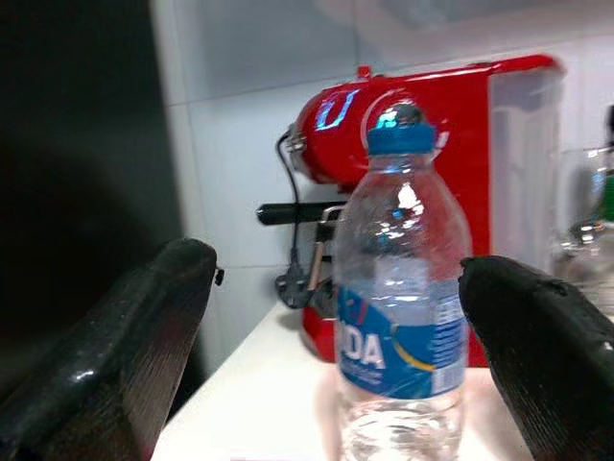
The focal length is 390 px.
What depth would a depth sensor at the camera report for pixel x=322, y=355?
Options: 39.9 centimetres | 9.3 centimetres | 19.2 centimetres
=> 39.9 centimetres
I need the actual distance from pixel x=390, y=56 to pixel x=322, y=355, not the on-screen one.
Options: 40.3 centimetres | 82.6 centimetres
=> 40.3 centimetres
depth from camera for pixel x=366, y=232
Options: 16.8 centimetres | 11.4 centimetres | 7.7 centimetres | 5.2 centimetres
=> 16.8 centimetres
Depth check: is pixel x=443, y=266 in front of pixel x=481, y=139 from the camera's point of view?
Options: No | Yes
=> Yes
Let me know the depth of pixel x=390, y=56.
Options: 35.8 centimetres | 53.5 centimetres
=> 53.5 centimetres
